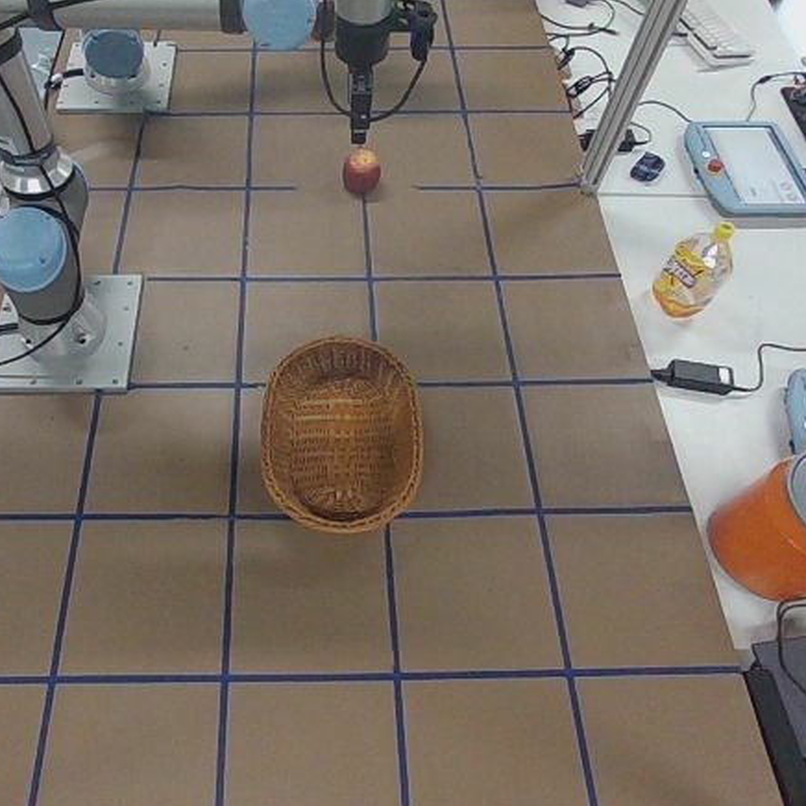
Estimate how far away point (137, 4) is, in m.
0.702
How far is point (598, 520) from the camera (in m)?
1.054
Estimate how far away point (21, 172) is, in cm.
104.1
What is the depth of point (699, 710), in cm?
91.8
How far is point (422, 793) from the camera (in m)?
0.873
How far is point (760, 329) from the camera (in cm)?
132.7
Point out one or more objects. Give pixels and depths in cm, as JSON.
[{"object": "aluminium frame post", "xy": [649, 52], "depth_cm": 113.8}, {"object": "yellow juice bottle", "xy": [699, 265], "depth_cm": 124.9}, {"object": "dark blue small pouch", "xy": [646, 170], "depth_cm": 152.0}, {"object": "orange bucket with grey lid", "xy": [803, 524], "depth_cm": 92.0}, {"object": "black power adapter", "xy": [708, 378], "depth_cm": 125.4}, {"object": "woven wicker basket", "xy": [342, 440], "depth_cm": 110.6}]
